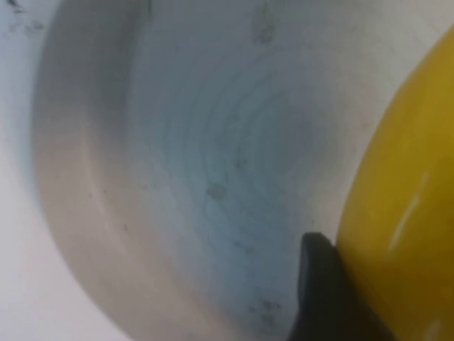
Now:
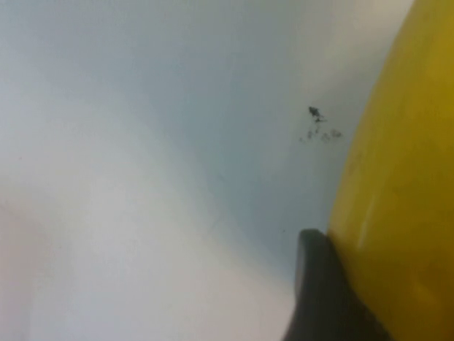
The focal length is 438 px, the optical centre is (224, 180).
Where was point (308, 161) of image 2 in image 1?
[11, 60]
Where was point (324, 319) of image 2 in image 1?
on the gripper
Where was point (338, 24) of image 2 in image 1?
out of view
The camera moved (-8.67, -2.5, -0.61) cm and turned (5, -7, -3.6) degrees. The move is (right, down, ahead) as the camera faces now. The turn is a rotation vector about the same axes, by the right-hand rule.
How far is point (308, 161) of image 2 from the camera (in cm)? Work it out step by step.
Match in image 1: (11, 60)
Lens distortion: small
With the camera's turn undone = (11, 60) rotated by (-5, 7, 3.6) degrees = (83, 94)
Parallax in x = 83 - 308 = -225 px
Pixels from centre = 83 - 224 = -141 px
Depth = (focal length * move right - pixels from centre * move ahead) / parallax = (438 * (-8.67) - (-141) * (-0.61)) / (-225) = (-3797.46 - 86.01) / (-225) = -3883.47 / (-225) = 17.3 cm
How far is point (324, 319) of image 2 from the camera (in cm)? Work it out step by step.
Match in image 1: it moves with the camera, so can't triangulate
Depth: about 7.7 cm
